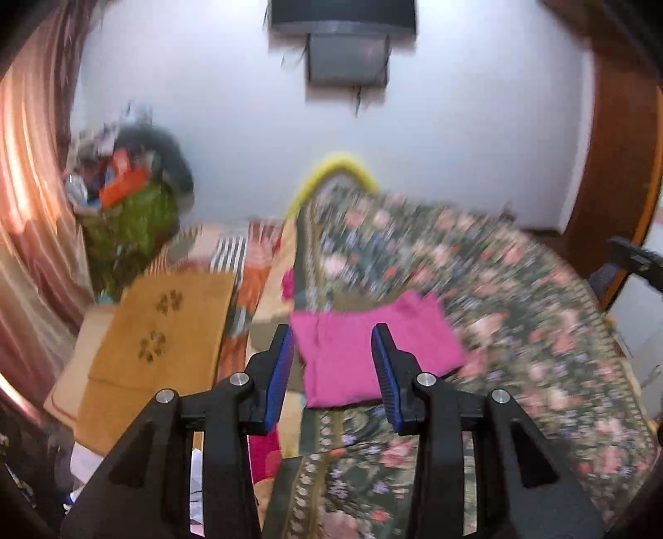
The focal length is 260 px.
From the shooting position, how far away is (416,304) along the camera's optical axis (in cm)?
40.5

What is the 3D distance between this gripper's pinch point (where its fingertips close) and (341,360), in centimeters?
24.9

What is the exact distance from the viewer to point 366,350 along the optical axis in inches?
14.57

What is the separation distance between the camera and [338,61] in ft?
2.949

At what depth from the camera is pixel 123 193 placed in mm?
800

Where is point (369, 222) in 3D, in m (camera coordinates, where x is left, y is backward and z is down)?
(-0.089, -0.597, -0.108)

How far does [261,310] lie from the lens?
518 millimetres

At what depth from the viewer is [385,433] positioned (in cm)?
30.2

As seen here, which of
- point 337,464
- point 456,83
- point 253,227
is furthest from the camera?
point 456,83

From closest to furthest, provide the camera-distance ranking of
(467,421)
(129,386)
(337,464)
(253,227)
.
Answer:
(467,421), (337,464), (129,386), (253,227)

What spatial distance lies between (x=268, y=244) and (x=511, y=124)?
1661 millimetres

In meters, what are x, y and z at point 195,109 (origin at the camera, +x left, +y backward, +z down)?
(0.719, -1.004, -0.833)

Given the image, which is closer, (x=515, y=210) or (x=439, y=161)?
(x=439, y=161)

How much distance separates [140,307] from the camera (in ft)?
1.581

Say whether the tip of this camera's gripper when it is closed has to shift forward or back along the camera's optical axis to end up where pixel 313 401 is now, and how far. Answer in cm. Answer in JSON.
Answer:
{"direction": "forward", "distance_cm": 18.1}

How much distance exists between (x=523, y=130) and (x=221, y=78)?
1.875 metres

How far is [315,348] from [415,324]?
161mm

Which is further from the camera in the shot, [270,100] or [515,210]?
[515,210]

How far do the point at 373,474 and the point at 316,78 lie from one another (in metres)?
1.354

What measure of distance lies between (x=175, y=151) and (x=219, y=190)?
35.6cm

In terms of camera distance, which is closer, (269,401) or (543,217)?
(269,401)

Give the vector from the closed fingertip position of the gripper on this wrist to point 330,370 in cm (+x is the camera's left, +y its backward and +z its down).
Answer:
(0.3, -21.4, 11.3)

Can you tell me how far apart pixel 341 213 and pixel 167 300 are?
48.0cm

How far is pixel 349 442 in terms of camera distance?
0.285m

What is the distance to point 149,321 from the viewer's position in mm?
451

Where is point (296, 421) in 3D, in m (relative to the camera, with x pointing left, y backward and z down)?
(0.047, -0.287, 0.201)

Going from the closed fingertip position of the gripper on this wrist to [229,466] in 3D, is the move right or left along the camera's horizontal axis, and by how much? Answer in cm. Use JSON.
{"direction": "left", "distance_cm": 2.6}
